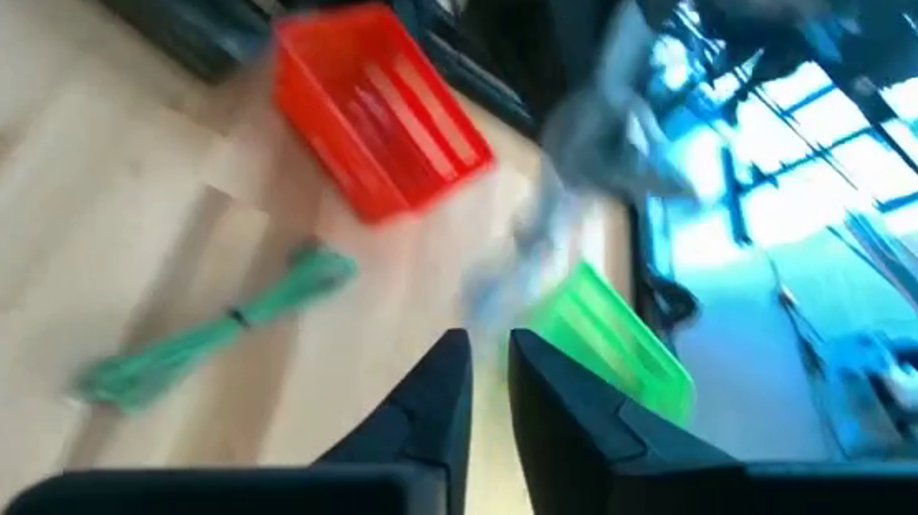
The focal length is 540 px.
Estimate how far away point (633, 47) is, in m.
0.147
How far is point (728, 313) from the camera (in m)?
2.465
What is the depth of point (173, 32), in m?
0.336
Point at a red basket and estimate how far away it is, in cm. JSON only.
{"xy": [365, 100], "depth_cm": 43.6}
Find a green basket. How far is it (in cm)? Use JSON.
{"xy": [584, 317], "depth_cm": 46.3}
